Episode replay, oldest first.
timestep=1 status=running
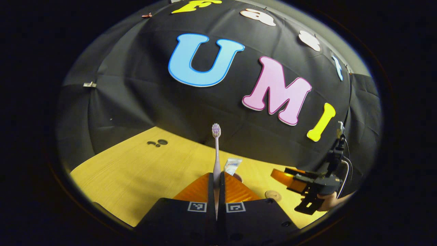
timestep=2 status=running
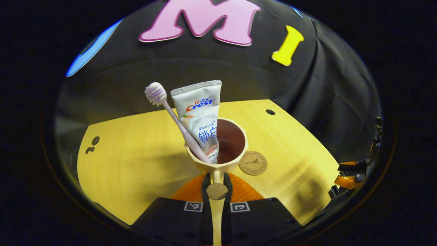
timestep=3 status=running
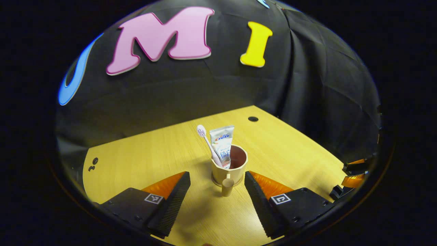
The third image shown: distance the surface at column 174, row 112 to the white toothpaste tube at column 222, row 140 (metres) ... 0.296
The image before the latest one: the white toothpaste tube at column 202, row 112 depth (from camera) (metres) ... 0.107
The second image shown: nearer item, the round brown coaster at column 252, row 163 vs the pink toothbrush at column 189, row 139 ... pink toothbrush
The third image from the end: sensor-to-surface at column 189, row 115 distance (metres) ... 0.523
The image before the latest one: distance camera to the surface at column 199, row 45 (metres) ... 0.228
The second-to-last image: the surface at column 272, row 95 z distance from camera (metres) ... 0.567
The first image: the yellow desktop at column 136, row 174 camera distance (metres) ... 0.234
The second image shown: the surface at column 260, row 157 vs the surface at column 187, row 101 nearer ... surface at column 187, row 101
